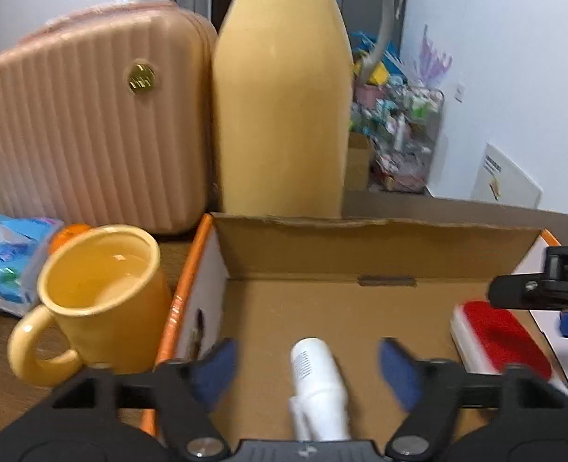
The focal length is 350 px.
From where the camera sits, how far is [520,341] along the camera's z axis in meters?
0.192

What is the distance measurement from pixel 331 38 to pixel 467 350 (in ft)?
0.915

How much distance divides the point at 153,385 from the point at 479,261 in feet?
1.052

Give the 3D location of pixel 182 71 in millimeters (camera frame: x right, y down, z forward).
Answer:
(-89, -138, 271)

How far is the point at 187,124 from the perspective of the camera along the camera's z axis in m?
0.299

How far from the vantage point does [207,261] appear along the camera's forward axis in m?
0.258

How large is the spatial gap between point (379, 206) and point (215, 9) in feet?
14.521

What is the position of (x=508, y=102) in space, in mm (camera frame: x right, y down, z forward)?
(854, -520, 1094)

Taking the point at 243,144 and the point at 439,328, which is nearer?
the point at 439,328

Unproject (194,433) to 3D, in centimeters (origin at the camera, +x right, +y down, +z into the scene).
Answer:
(-1.9, 4.1, 6.2)

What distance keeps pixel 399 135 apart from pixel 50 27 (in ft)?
6.038

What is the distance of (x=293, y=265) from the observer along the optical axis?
0.312 metres

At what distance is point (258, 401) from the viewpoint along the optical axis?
0.220 m

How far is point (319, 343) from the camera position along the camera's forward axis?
0.230 m

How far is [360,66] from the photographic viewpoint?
12.36 inches

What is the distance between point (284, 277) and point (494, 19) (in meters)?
1.525

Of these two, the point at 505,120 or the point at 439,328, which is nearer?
the point at 439,328

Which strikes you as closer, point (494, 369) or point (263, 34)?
point (494, 369)

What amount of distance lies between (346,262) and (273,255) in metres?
0.065

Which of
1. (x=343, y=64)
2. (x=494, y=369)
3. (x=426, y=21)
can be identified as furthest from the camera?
(x=426, y=21)

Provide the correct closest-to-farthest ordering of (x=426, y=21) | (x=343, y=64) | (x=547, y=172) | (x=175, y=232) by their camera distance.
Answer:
(x=343, y=64) → (x=175, y=232) → (x=547, y=172) → (x=426, y=21)

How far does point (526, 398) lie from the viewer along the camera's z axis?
0.072 meters

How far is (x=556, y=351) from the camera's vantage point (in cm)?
23.1
